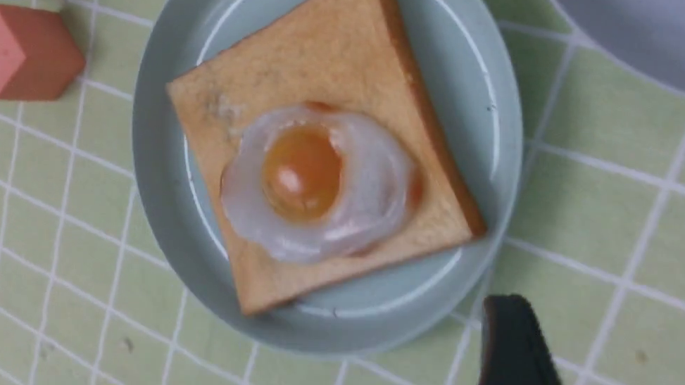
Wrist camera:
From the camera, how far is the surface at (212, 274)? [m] 0.309 m from the camera.
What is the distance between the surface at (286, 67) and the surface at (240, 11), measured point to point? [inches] 1.9 in
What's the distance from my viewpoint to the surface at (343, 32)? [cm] It's about 24.5 cm away.
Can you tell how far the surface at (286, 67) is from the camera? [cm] 26.1 cm or so.
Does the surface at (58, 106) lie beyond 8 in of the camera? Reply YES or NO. YES
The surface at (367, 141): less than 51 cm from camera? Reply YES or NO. YES
